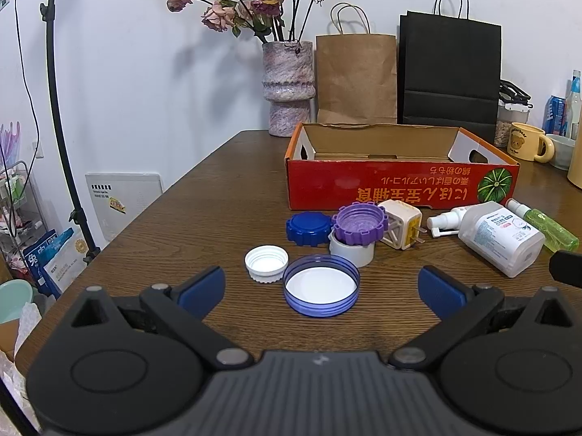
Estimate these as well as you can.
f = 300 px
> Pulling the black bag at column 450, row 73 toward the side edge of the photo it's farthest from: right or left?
left
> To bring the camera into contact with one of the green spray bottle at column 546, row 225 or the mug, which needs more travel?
the mug
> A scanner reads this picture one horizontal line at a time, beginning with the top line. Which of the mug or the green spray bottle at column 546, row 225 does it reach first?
the mug
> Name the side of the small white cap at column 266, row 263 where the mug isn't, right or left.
left
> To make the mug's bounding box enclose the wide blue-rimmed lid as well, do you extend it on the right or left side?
left
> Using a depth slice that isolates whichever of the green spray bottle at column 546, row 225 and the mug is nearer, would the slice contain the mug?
no
